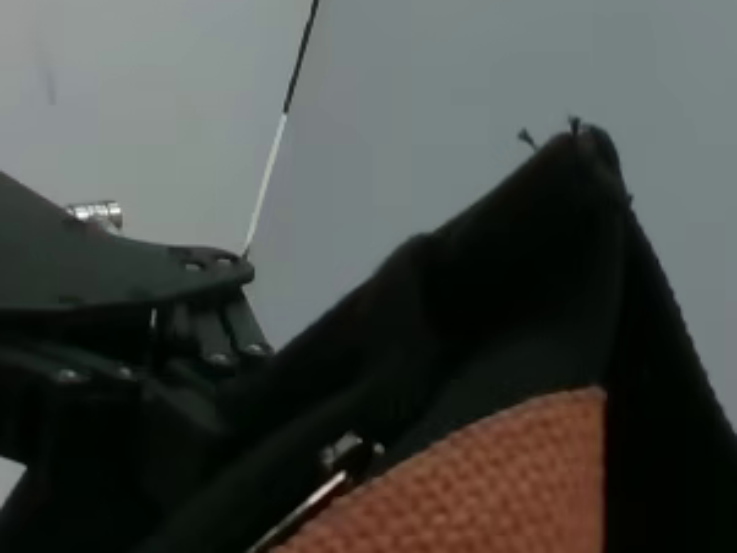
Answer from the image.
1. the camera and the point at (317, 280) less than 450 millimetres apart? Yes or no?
No
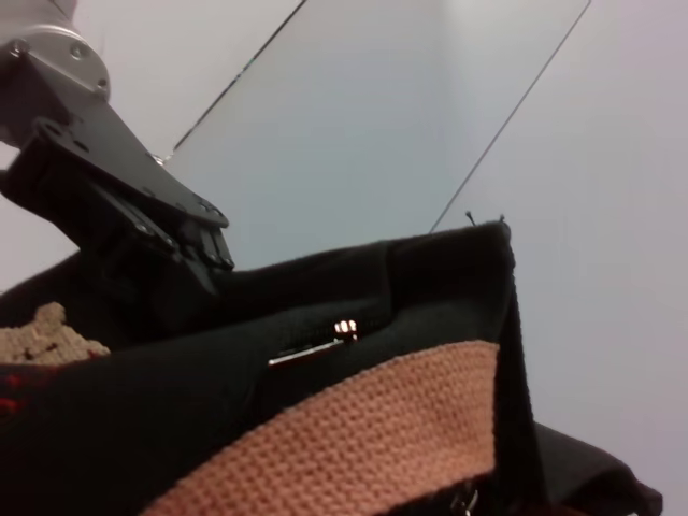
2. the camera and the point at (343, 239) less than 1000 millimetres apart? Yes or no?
Yes
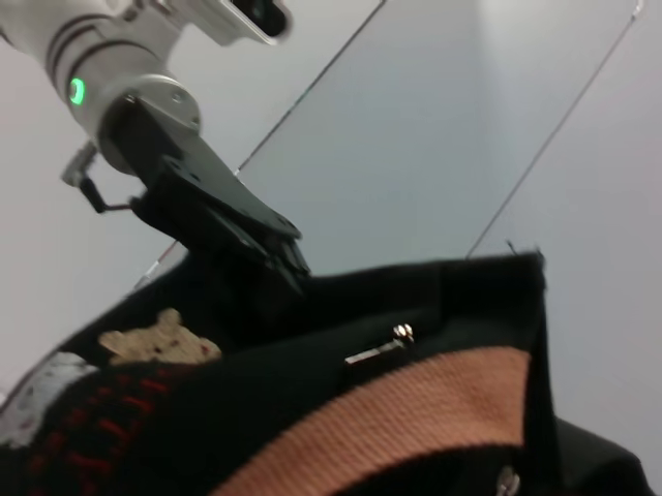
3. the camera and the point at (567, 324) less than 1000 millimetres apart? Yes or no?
Yes
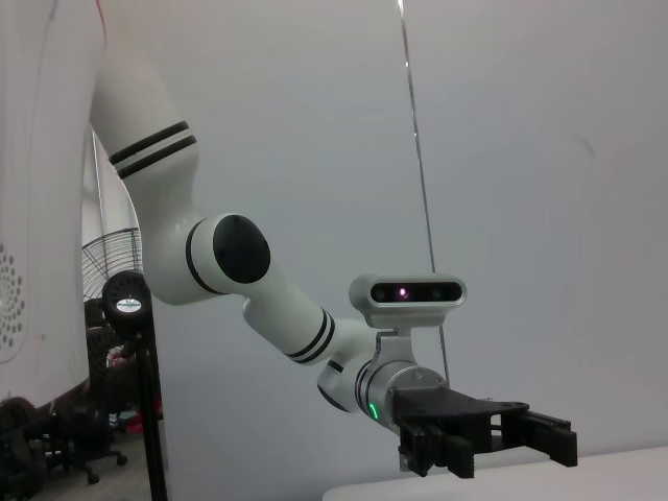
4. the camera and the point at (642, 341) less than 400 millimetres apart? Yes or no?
No
